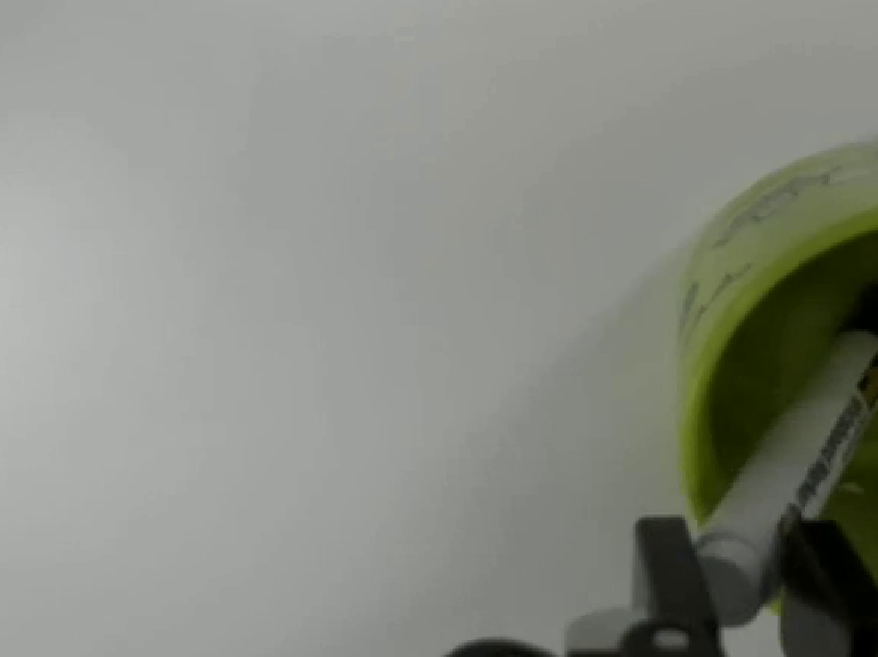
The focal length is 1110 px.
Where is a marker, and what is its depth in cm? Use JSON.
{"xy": [785, 484], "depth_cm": 18.0}
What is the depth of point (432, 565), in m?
0.329
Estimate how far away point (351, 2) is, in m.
0.274
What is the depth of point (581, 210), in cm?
28.8
